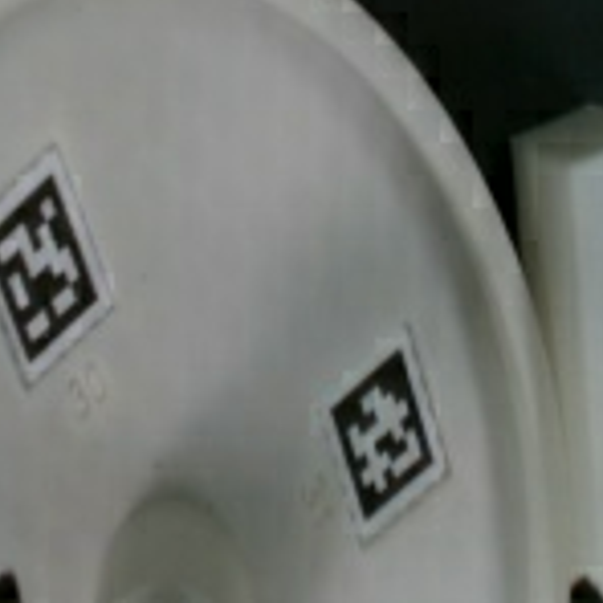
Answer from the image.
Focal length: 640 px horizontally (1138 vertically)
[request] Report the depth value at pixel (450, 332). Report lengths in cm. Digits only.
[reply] 16.4
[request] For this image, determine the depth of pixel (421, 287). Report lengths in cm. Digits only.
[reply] 16.2
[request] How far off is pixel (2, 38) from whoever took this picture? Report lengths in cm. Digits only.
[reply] 14.3
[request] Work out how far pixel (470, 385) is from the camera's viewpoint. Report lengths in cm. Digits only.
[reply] 16.6
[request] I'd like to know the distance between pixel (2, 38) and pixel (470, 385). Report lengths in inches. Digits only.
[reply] 4.8
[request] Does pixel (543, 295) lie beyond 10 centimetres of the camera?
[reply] yes
